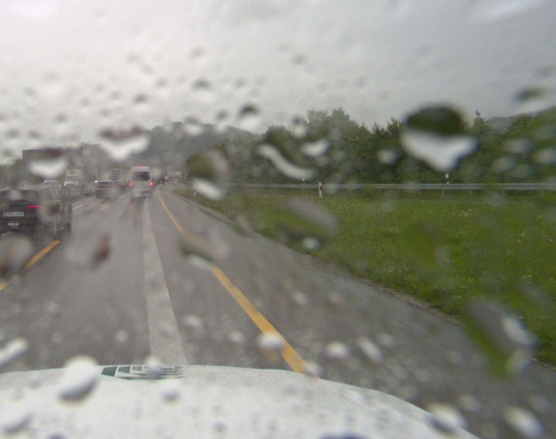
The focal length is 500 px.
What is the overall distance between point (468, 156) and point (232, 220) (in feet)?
79.2

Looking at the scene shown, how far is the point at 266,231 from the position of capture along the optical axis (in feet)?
48.0

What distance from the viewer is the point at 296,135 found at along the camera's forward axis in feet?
192

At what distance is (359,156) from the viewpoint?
47.1m

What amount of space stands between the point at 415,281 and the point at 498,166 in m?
28.9

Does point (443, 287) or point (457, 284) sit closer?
point (443, 287)

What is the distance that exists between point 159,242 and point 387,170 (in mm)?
34186

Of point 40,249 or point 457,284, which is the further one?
point 40,249

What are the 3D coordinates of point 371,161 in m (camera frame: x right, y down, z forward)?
(7.35, -5.08, 46.85)

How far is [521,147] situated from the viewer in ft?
117

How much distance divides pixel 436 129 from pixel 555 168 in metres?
9.37

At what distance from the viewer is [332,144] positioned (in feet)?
174

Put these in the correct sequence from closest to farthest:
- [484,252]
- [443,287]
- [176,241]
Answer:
[443,287] → [484,252] → [176,241]

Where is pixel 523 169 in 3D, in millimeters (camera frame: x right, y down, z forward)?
(13053, -2977, 33038)

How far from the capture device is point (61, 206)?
1154cm

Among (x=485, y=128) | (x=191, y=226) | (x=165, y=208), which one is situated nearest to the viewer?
(x=191, y=226)

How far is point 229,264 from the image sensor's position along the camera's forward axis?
9080 mm

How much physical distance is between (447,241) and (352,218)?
5.27m

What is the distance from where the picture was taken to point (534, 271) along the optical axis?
957 centimetres

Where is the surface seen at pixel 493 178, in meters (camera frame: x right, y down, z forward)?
(12.36, -2.69, 35.29)

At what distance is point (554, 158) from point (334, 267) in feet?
88.5

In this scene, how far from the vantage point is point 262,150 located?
7033 centimetres

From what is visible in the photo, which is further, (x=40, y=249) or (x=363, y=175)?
(x=363, y=175)
